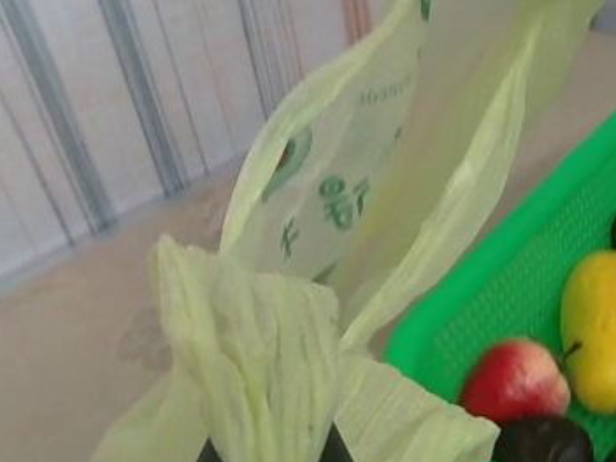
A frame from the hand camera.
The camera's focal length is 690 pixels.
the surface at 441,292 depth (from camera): 0.425m
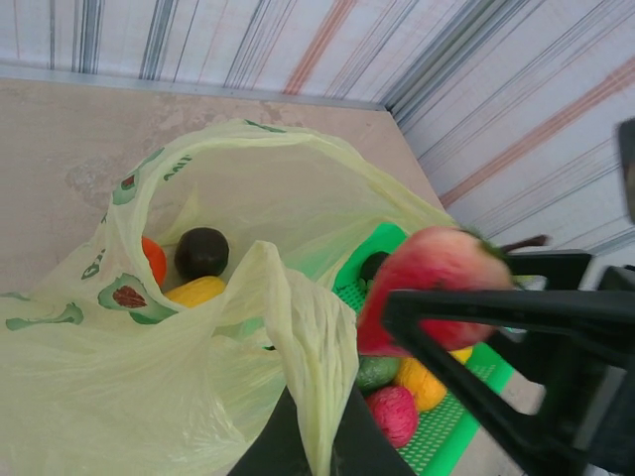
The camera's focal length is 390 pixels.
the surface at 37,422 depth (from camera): 0.308m
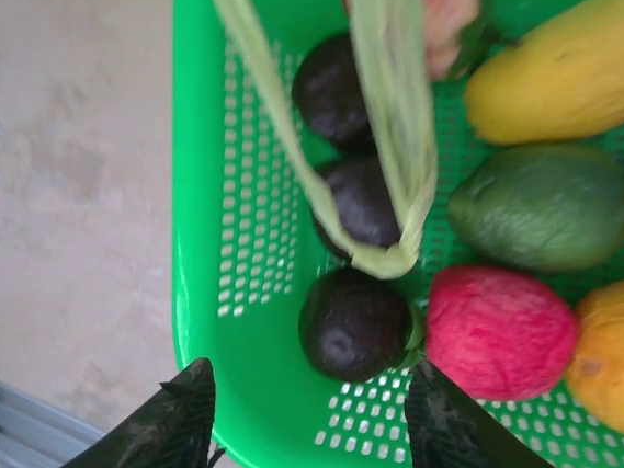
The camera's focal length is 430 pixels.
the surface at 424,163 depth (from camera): 0.156m
